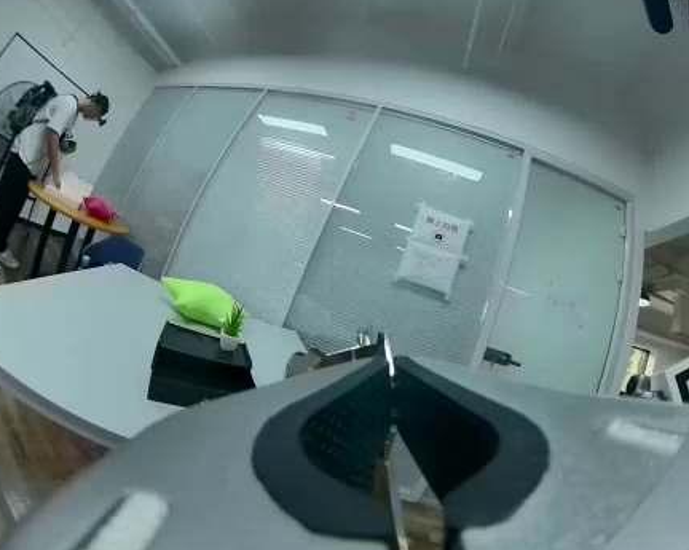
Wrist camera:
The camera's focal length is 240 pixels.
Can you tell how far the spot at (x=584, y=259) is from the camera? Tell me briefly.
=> I'd say 1.04 m.
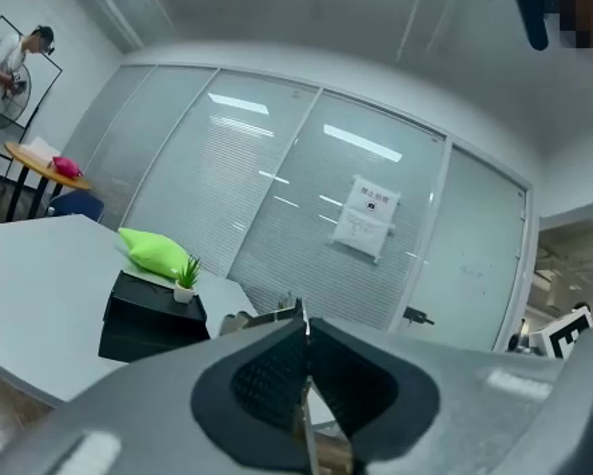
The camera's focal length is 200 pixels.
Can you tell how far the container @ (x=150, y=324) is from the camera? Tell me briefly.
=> I'd say 0.39 m.
